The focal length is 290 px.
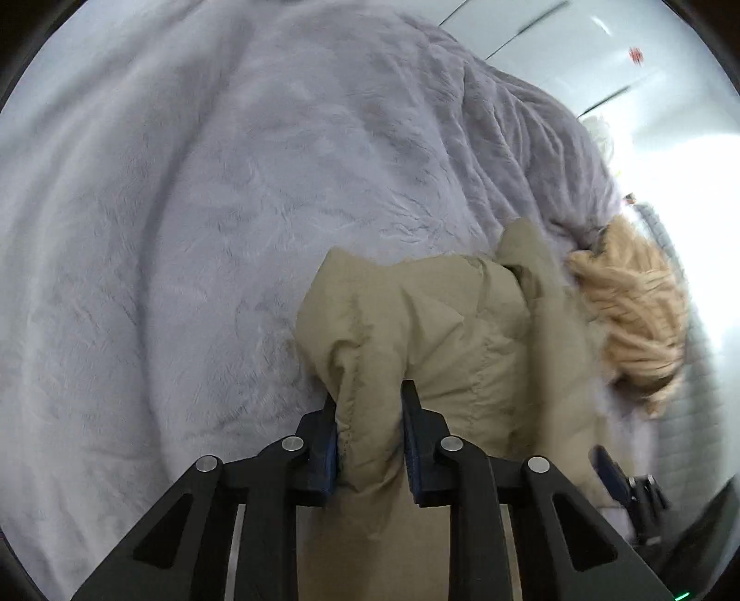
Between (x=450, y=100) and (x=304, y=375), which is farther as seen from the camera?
(x=450, y=100)

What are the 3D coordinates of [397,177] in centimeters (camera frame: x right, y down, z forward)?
(1.9, -10.5, 20.2)

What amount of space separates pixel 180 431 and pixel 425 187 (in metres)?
0.23

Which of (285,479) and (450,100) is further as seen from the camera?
(450,100)

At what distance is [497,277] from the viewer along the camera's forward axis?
185 mm

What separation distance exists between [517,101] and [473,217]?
0.38m

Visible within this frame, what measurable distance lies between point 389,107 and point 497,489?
289 millimetres

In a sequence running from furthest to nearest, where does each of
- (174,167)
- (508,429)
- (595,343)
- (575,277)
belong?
1. (575,277)
2. (595,343)
3. (508,429)
4. (174,167)

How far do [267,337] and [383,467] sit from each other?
0.07m

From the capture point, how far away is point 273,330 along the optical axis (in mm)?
122

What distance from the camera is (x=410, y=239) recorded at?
0.19 metres

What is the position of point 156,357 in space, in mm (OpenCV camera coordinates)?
(-86, 17, 90)

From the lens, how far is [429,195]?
0.22 meters

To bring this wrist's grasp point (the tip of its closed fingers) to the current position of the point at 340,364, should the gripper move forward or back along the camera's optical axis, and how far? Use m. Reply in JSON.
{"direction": "back", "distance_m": 0.032}

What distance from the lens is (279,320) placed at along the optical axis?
0.12 metres

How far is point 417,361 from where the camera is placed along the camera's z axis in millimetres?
130

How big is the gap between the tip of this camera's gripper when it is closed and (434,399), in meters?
0.03

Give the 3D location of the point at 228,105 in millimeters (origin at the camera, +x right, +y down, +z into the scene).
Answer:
(-95, -138, 133)

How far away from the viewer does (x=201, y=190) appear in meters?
0.12

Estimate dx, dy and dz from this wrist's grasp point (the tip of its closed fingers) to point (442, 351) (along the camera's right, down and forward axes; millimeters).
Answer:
(36, -17, 11)

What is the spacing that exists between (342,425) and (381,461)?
1.8cm

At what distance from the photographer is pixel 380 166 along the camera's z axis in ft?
0.64

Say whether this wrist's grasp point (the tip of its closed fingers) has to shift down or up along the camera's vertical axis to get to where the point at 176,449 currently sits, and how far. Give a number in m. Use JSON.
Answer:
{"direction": "down", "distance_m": 0.018}

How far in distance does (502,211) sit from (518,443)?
0.943ft

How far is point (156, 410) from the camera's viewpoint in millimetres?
84

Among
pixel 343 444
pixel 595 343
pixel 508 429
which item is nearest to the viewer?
pixel 343 444

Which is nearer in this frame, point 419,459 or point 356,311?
point 419,459
